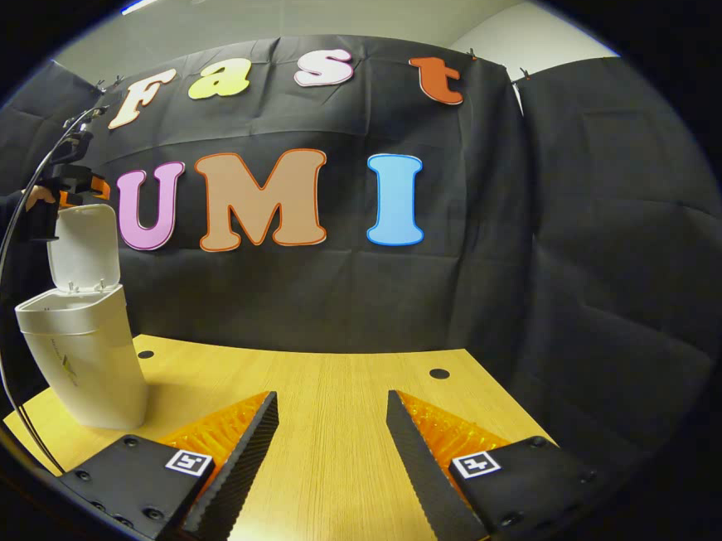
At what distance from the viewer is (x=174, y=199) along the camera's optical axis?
627mm

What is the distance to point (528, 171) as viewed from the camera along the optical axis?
74.1 cm

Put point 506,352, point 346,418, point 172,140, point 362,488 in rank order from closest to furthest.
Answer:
point 362,488
point 346,418
point 172,140
point 506,352

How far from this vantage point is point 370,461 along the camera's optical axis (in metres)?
0.316

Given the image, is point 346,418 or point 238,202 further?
point 238,202

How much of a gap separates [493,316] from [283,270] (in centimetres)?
64.0

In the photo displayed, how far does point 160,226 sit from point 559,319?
1.226 m

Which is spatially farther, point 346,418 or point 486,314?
point 486,314

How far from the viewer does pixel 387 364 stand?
668 millimetres

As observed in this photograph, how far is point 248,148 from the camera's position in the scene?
64.2 centimetres

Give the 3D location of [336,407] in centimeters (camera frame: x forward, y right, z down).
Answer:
(46.2, -4.2, 29.6)

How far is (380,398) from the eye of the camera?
502 mm

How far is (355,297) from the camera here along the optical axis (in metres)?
0.721

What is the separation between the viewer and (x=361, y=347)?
0.743m

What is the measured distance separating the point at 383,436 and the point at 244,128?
0.912m

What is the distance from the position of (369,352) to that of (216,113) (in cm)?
95.4

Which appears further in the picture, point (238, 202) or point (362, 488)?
point (238, 202)

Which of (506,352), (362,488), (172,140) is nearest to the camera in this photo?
(362,488)

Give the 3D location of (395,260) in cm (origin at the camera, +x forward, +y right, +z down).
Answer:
(72.0, 9.3, -3.2)

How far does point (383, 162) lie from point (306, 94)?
1.146 ft

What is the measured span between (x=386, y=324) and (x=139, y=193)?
0.882m

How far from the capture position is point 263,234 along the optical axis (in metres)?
0.670

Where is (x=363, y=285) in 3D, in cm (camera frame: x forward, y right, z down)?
(71.8, 0.7, 4.3)
